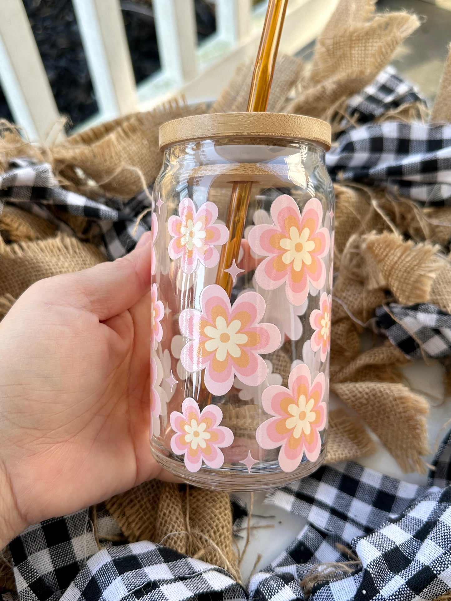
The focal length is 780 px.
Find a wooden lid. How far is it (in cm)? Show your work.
Location: (246, 128)
Edge pixels: (160, 128), (330, 127)
Span in the image = sqrt((330 - 160)^2 + (128 - 127)^2) = 170 px
True span ≈ 6.6 cm
Depth = focal length * true span / span in the image = 780 * 6.6 / 170 = 30.3 cm
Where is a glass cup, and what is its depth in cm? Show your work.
Location: (262, 311)
Edge pixels: (238, 488), (247, 113)
Span in the image = sqrt((247 - 238)^2 + (488 - 113)^2) = 375 px
True span ≈ 15.1 cm
Depth = focal length * true span / span in the image = 780 * 15.1 / 375 = 31.4 cm
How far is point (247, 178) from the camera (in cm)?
31.1
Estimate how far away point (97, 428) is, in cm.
36.7
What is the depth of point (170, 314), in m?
0.328
